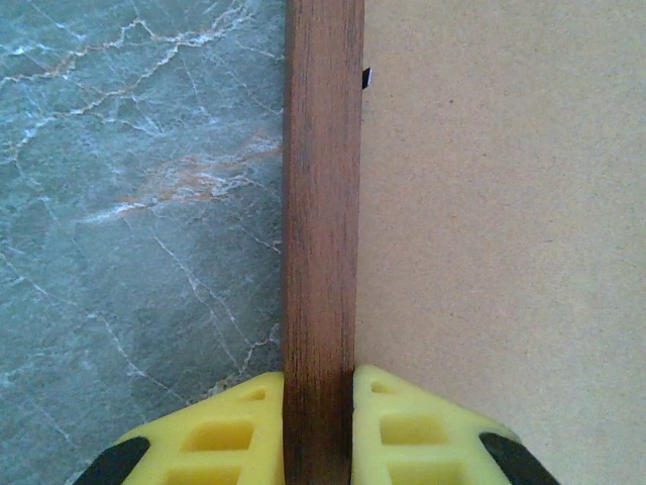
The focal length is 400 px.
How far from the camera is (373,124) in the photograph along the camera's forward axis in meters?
0.099

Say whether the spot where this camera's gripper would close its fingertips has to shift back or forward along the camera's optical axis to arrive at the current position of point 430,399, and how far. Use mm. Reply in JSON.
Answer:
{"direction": "back", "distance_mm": 20}

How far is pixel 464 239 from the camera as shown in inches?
4.17

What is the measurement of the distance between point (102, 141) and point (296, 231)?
48 millimetres

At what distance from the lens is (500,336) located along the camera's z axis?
110 mm

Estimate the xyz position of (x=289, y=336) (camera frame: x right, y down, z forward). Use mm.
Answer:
(-6, 20, 84)

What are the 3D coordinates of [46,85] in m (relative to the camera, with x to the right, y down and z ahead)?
(-0.059, -0.034, 0.085)

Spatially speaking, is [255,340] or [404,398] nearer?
[404,398]

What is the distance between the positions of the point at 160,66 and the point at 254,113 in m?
0.023

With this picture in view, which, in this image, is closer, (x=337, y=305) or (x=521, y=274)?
(x=337, y=305)

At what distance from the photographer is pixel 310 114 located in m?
0.084

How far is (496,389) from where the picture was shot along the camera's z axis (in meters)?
0.111

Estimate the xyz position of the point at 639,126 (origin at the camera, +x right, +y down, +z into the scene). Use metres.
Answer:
(0.091, -0.033, 0.112)

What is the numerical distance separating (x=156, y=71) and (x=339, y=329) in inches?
2.80

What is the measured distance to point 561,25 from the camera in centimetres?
10.5

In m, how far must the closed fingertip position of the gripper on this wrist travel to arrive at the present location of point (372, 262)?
0.034

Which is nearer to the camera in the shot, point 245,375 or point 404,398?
point 404,398

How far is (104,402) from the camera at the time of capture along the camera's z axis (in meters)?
0.092

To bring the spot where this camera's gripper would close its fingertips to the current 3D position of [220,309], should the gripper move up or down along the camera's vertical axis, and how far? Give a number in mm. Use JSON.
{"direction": "up", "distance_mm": 19}

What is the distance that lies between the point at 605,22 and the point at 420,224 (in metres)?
0.076

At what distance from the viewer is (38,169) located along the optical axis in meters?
0.086

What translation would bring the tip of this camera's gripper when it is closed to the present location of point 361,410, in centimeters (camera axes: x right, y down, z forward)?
(0.7, -0.5, -2.3)

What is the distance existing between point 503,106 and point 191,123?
0.261ft

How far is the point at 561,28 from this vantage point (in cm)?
10.5
